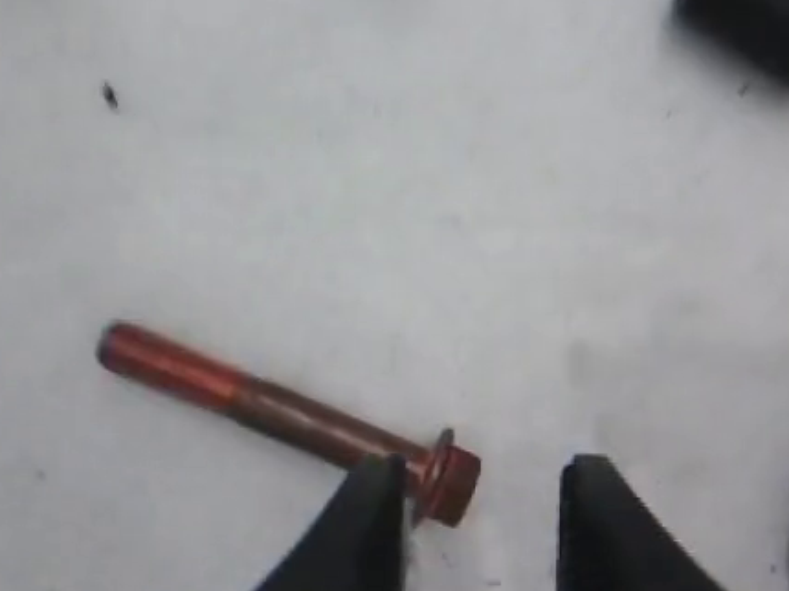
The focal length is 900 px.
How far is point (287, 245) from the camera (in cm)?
17.6
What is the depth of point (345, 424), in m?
0.176
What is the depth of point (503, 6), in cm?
17.6
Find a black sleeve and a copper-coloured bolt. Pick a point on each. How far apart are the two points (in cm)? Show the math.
Black sleeve: pixel (775, 8), depth ≈ 16.5 cm
Copper-coloured bolt: pixel (268, 404), depth ≈ 17.3 cm
Gap in the image plane ≈ 12.0 cm
Depth gap = 17.3 - 16.5 = 0.8 cm
Straight-line distance = √(gap in the image plane² + depth gap²) = √(12.0² + 0.8²) = 12.0 cm
